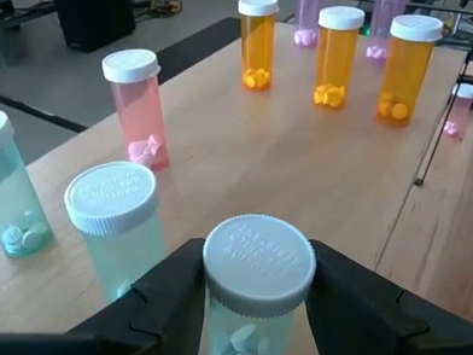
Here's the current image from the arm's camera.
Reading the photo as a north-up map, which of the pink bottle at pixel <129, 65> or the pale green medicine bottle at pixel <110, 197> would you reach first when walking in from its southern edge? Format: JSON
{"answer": "the pale green medicine bottle"}
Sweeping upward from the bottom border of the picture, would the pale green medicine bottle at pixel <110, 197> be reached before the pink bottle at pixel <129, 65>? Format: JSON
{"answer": "yes"}
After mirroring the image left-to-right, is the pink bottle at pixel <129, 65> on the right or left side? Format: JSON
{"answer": "right"}
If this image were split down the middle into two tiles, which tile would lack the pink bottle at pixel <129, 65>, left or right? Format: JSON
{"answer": "right"}
